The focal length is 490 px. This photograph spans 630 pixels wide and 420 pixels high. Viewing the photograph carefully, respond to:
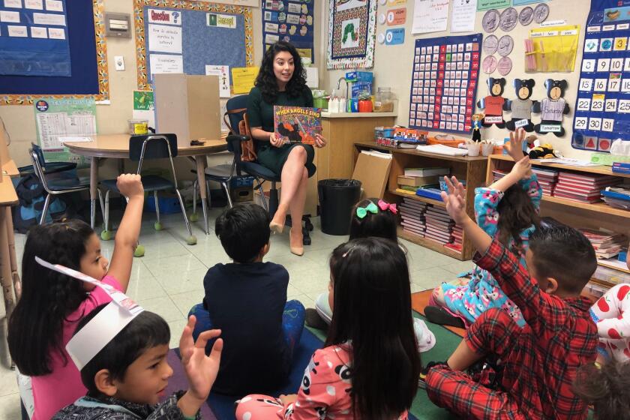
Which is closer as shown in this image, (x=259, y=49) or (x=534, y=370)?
(x=534, y=370)

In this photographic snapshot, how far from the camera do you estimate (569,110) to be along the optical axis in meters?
3.14

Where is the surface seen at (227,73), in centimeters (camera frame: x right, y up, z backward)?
(-88, 137, -496)

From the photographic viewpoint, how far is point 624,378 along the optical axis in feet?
2.91

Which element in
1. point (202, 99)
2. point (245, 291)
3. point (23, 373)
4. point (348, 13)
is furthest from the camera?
point (348, 13)

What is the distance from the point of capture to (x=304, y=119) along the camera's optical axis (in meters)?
3.64

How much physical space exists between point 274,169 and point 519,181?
191 cm

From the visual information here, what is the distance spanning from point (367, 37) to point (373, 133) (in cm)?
100

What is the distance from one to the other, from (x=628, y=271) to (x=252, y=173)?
2.44m

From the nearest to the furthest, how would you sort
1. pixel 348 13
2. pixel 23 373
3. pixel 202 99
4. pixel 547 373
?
1. pixel 23 373
2. pixel 547 373
3. pixel 202 99
4. pixel 348 13

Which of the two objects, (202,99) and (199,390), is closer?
(199,390)

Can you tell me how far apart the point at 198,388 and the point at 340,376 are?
0.34 m

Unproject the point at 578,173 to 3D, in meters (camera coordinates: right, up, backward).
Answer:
(1.55, 0.21, -2.90)

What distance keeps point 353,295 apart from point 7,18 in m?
4.17

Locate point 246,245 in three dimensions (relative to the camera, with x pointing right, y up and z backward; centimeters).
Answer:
(-24, -13, -175)

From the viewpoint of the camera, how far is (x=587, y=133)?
3.06 metres

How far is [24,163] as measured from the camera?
167 inches

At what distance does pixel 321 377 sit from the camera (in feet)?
3.76

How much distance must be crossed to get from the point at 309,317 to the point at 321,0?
3.99 metres

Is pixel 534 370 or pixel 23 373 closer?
pixel 23 373

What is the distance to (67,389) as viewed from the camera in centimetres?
124

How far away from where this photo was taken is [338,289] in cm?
115

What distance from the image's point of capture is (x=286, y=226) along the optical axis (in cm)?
419
